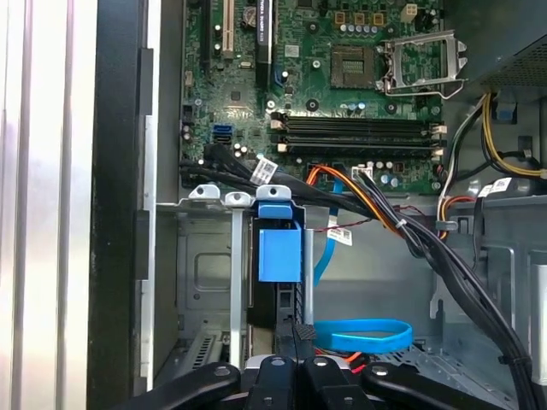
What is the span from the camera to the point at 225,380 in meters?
0.10

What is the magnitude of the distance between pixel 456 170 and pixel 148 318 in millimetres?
293

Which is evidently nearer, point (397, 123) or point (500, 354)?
point (500, 354)

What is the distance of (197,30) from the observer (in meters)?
0.31

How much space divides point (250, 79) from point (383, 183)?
155mm

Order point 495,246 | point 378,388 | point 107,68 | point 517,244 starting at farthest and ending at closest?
1. point 495,246
2. point 517,244
3. point 107,68
4. point 378,388

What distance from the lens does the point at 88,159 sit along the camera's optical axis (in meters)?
0.32

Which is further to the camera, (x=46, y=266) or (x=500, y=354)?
(x=46, y=266)

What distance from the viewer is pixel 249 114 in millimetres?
311

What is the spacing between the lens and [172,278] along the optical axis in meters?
0.29

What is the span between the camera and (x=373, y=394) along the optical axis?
0.10m

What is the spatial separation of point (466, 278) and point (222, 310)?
0.20m

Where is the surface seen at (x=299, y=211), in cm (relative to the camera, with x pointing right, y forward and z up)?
(1.4, 17.9, -0.1)

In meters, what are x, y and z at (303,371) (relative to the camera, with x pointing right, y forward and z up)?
(0.011, 0.114, -0.054)

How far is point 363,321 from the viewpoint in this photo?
0.20 m

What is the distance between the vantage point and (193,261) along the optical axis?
318 mm

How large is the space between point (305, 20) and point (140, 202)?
0.26 meters

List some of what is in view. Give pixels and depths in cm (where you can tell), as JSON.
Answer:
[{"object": "blue flat cable", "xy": [359, 333]}, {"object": "disk", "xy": [275, 295], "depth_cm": 17.3}]
